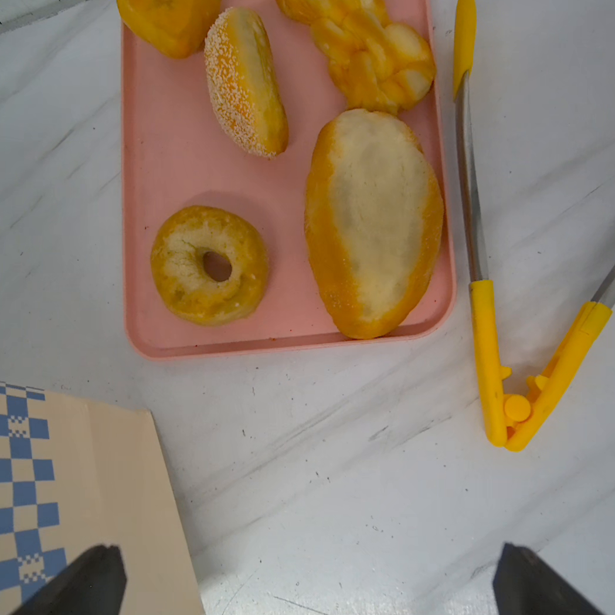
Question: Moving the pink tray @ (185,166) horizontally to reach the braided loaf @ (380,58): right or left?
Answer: right

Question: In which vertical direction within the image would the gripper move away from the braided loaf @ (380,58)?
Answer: down

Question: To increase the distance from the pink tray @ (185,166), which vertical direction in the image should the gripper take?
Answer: down

